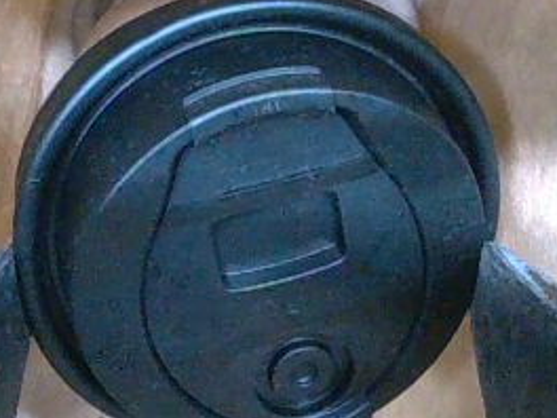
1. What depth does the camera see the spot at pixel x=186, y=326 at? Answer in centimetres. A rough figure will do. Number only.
13
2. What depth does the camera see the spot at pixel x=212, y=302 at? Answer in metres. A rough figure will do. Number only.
0.13
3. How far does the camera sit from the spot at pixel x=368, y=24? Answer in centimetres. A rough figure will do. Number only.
14
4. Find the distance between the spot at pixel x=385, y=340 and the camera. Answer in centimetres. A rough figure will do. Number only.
14
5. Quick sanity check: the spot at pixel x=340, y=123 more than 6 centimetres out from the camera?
yes
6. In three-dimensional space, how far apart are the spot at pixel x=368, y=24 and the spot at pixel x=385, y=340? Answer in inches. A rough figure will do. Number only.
2
